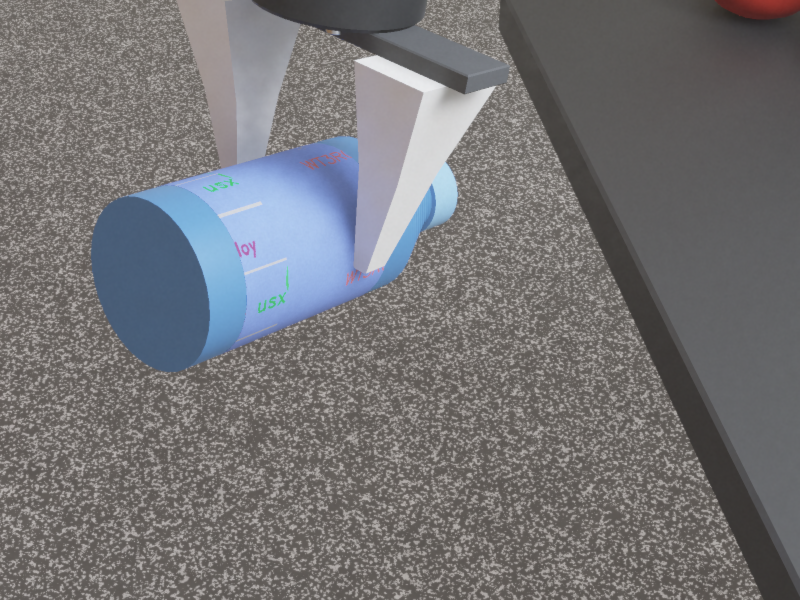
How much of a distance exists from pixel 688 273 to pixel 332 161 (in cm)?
21.7

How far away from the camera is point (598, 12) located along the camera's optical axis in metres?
0.807

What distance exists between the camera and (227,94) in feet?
1.436

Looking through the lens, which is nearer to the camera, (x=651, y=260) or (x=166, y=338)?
(x=166, y=338)

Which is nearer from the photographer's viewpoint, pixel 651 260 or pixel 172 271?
pixel 172 271

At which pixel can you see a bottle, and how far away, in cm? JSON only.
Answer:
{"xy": [242, 252], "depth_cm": 39.2}

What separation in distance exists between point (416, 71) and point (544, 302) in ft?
5.785

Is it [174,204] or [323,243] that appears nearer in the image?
[174,204]

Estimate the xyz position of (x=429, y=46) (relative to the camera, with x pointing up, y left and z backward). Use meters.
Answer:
(0.076, -0.009, -0.386)

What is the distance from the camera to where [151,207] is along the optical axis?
0.387 m

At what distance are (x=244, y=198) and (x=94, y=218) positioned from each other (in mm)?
1966

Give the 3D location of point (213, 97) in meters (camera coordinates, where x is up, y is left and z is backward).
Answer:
(0.070, 0.064, -0.444)

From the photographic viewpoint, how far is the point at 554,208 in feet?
7.728

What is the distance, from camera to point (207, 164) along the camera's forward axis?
8.057 ft

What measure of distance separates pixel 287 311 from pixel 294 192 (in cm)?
3.8

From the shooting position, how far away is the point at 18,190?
237.0 cm

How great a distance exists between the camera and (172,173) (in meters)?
2.427

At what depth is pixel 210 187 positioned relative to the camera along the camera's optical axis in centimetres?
40.2
